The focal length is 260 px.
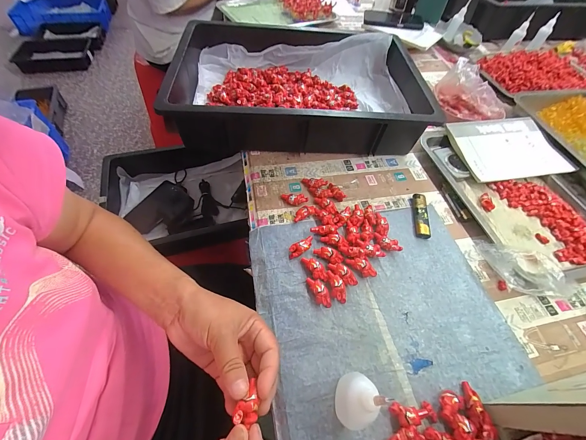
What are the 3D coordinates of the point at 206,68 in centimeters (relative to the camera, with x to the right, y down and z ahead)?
(-18.6, -32.6, 56.4)

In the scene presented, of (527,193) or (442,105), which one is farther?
(442,105)

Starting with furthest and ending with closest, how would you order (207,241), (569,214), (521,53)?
(521,53), (207,241), (569,214)

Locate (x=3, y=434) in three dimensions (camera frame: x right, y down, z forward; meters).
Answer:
(-0.185, 0.137, 0.168)

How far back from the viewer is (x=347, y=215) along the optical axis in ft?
1.296

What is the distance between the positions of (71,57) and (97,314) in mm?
2696

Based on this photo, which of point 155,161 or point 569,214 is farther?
point 155,161

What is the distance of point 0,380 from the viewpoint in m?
0.167

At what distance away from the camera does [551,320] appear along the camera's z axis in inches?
13.36

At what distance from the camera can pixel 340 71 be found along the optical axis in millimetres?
621

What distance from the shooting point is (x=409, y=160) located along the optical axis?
49.1 centimetres

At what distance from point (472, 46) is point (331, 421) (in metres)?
0.936

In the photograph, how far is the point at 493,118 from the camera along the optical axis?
1.727ft

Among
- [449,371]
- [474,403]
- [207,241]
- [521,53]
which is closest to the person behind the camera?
[474,403]

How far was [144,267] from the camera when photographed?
0.977ft

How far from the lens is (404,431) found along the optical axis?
0.253 metres

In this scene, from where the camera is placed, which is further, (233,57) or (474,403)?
(233,57)

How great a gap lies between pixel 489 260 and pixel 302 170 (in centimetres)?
30.5

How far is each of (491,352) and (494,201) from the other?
0.832 feet

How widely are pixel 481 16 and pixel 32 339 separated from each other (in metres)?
1.183

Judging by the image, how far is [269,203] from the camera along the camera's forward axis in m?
0.413

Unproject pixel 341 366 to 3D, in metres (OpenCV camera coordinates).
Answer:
(0.055, 0.163, 0.292)

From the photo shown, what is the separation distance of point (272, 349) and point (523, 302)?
341 millimetres
